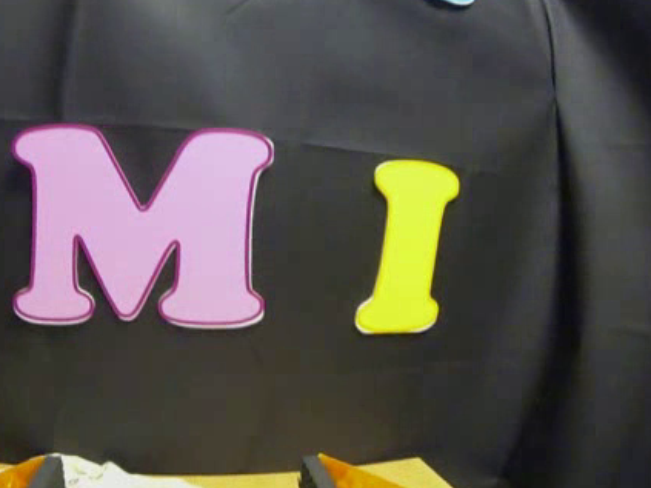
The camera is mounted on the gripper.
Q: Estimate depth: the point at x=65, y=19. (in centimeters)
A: 56.5 cm
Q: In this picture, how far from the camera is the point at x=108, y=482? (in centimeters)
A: 62.2 cm
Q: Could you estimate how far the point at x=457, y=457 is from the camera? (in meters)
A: 0.923 m
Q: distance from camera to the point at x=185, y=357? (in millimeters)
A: 686 mm
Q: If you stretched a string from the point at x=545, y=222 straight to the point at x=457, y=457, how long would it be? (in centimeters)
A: 56.1 cm
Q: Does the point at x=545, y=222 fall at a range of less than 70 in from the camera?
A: yes
